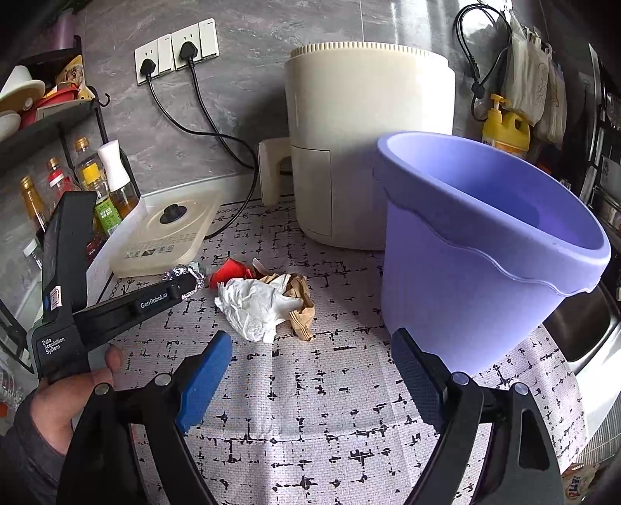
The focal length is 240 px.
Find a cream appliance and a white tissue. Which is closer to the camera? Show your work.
Cream appliance: pixel (350, 93), depth: about 17.9 cm
White tissue: pixel (253, 305), depth: about 21.4 cm
Depths: 17.9 < 21.4
Closer to the camera: cream appliance
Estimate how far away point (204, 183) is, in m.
0.44
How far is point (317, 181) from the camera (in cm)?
25.9
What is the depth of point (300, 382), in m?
0.19
